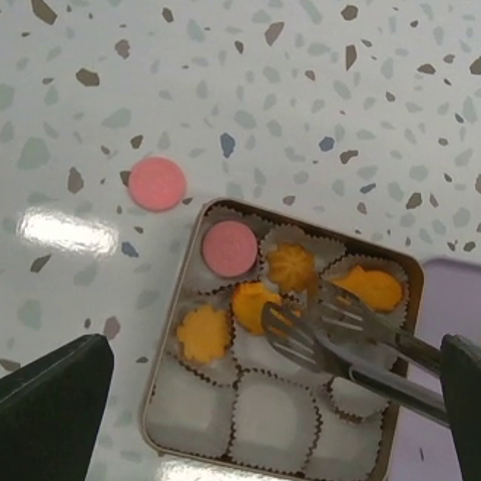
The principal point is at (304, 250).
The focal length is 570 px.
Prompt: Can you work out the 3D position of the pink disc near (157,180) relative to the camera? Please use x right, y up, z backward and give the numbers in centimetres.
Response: (-11.9, 5.6, -45.9)

